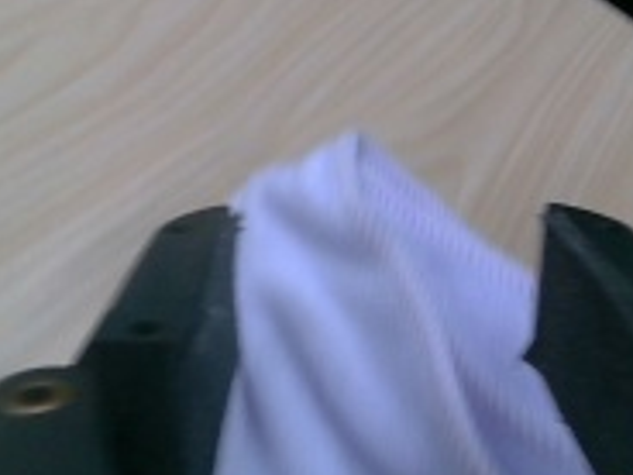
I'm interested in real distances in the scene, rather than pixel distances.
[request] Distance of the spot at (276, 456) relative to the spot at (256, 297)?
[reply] 48 mm.
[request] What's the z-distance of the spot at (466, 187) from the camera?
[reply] 284 mm.
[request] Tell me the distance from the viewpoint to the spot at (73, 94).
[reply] 248 mm.
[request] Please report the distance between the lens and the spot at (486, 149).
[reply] 301 mm.
